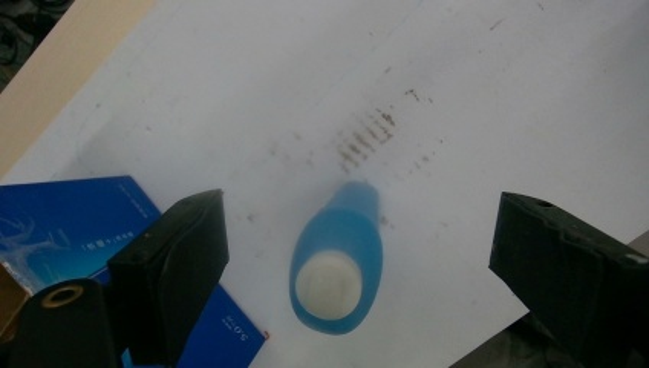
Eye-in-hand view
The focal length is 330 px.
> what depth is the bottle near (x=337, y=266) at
Close to 16.7 cm.
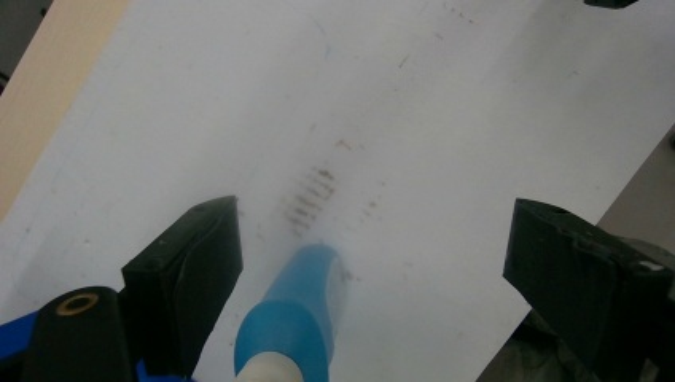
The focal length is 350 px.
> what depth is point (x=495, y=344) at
Close to 33.7 cm.
